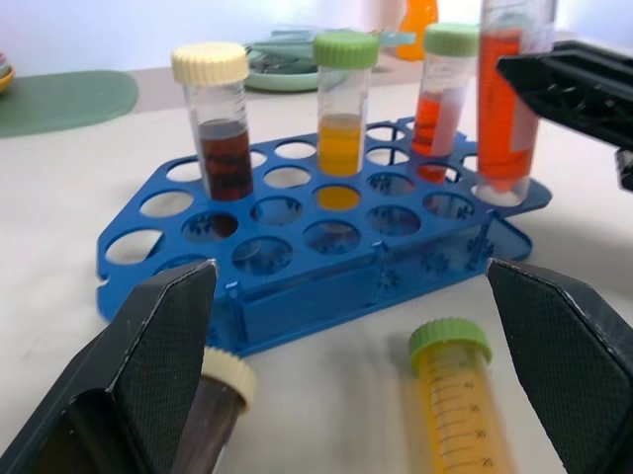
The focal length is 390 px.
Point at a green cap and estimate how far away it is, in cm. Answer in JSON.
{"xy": [341, 49], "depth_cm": 19.1}
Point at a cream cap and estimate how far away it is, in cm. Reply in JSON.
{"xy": [205, 63], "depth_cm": 17.1}
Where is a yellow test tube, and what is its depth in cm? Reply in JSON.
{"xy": [449, 350], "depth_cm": 16.2}
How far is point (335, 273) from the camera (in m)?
0.186
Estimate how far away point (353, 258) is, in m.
0.178
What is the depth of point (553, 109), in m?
0.171
